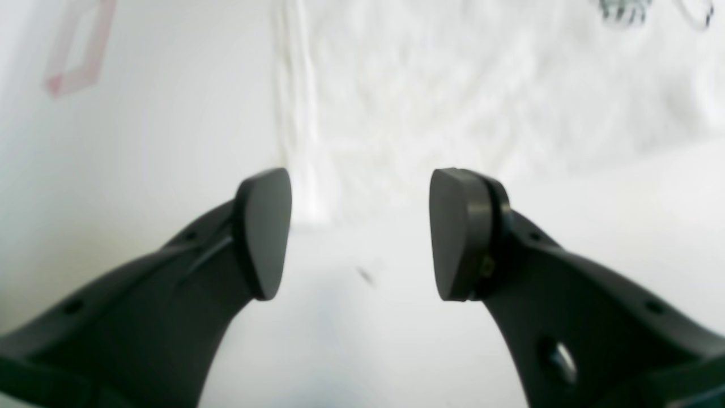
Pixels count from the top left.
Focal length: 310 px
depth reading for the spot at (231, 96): 0.277 meters
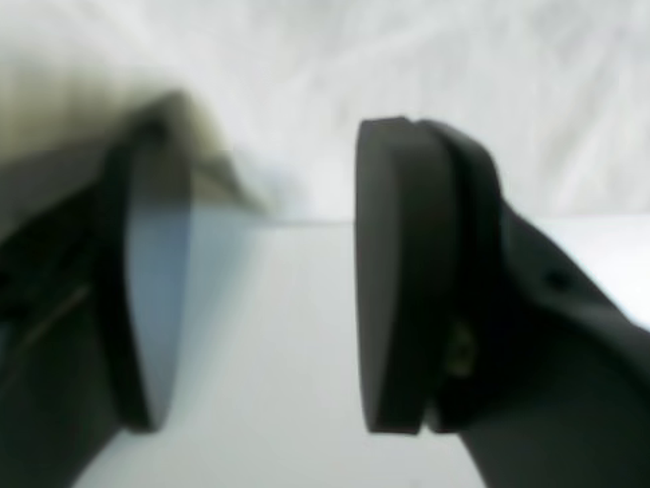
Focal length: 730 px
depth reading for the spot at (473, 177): 0.086 meters
